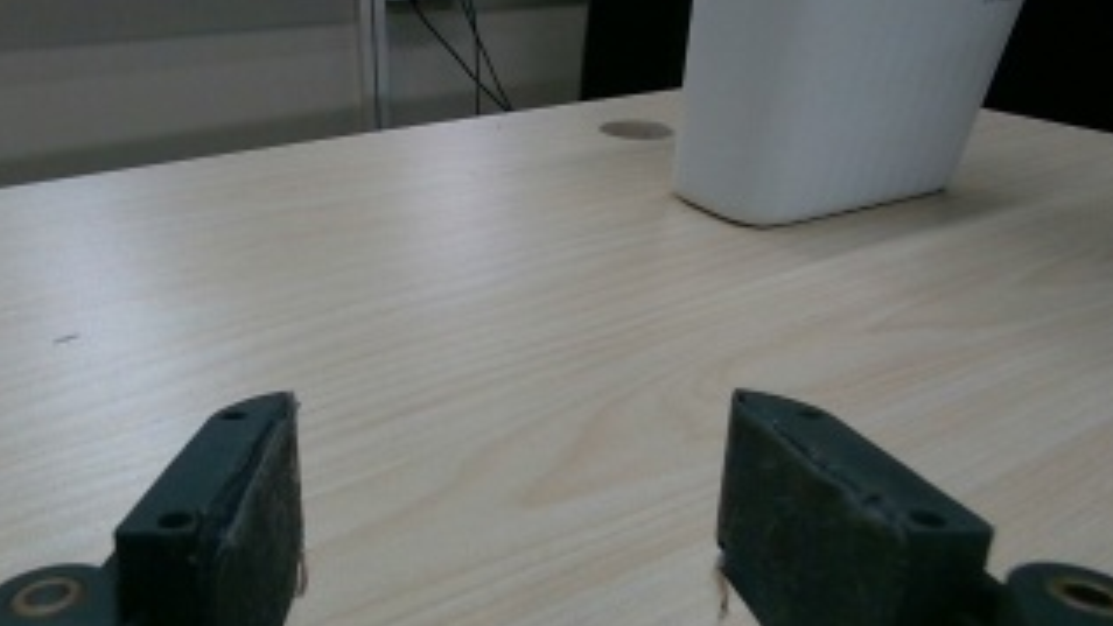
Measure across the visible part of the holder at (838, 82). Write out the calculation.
Physical size ≈ 14.2 cm
Edge pixels: (684, 97), (985, 97)
Apparent size = 985 - 684 = 301 px
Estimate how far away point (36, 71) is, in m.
1.32
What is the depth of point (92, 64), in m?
1.36
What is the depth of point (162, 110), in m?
1.45
